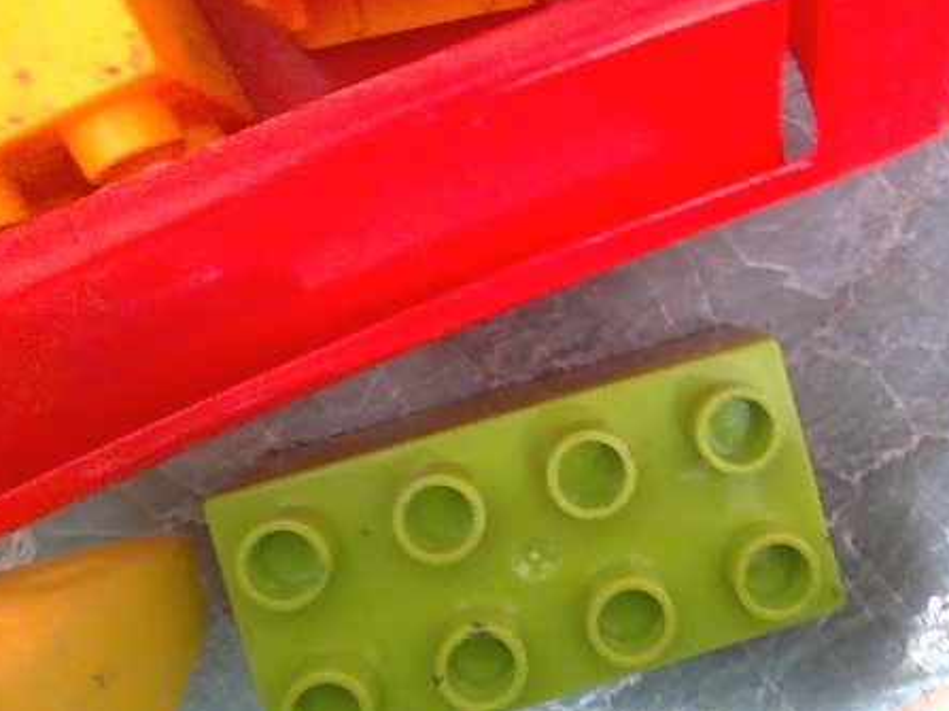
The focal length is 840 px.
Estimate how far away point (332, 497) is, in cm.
8.6
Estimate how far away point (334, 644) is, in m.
0.086
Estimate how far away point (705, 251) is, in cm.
11.0
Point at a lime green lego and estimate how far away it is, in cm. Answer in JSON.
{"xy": [533, 584], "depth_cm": 8.9}
